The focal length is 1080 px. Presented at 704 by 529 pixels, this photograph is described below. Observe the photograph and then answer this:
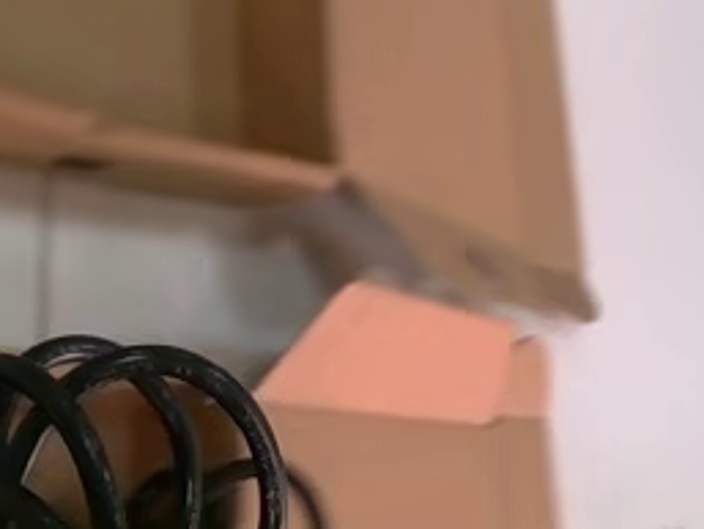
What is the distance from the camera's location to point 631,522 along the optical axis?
53.4 centimetres

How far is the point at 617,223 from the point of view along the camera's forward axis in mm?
585

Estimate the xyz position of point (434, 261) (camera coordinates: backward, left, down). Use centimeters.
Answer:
(-39.9, -3.0, -0.1)

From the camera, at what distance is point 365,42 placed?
1.381 feet

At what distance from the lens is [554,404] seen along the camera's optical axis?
1.693ft

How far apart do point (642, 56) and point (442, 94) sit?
211mm

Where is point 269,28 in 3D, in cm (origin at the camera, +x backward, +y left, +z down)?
(-41.6, 3.2, -9.2)

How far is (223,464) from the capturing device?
0.327m

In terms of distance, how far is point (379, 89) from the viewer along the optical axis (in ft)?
1.397

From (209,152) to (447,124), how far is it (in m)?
0.166

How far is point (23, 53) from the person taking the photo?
361mm

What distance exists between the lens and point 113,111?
0.382 meters

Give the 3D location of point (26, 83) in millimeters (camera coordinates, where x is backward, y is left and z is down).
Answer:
(-359, 112, -62)

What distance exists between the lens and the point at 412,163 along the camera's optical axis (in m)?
0.440
